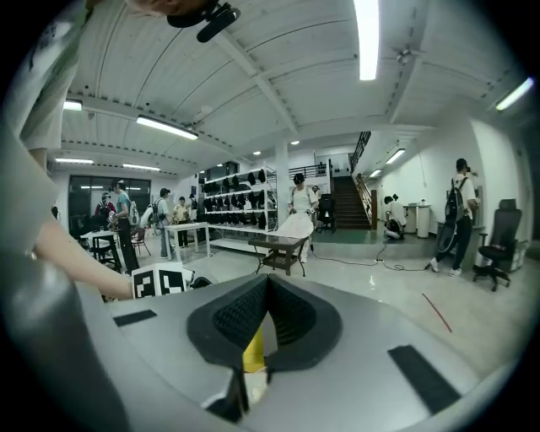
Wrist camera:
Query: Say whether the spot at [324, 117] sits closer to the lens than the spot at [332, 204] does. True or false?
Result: true
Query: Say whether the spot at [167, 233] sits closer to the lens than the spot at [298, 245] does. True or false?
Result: false
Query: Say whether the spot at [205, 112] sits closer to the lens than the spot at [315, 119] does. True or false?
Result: true
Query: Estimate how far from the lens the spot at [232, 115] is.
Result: 2.03 m
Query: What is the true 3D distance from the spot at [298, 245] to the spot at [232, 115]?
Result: 2.56 m
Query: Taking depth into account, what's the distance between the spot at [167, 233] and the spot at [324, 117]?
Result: 3.96 m
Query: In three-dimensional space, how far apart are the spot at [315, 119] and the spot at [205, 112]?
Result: 2.08 m
